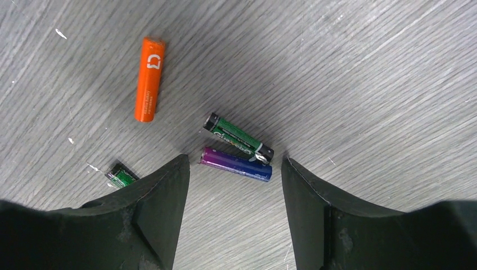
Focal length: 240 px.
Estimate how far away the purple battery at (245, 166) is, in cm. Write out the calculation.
True size ~ 4.4 cm
Edge pixels: (202, 154), (271, 174)
Size in pixels = sqrt((271 - 202)**2 + (174 - 154)**2) = 72 px
Depth = focal length * true size / size in pixels = 240 * 4.4 / 72 = 14.7 cm
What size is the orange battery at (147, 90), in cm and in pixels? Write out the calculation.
True size ~ 4.3 cm
Edge pixels: (143, 121), (154, 38)
Size in pixels = sqrt((154 - 143)**2 + (121 - 38)**2) = 84 px
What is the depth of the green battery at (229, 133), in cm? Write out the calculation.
True size ~ 4.4 cm
Edge pixels: (207, 119), (271, 159)
Size in pixels = sqrt((271 - 207)**2 + (159 - 119)**2) = 75 px
Depth = focal length * true size / size in pixels = 240 * 4.4 / 75 = 14.1 cm
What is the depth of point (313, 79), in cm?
12.6
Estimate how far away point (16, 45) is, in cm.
12.3
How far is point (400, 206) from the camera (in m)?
0.164
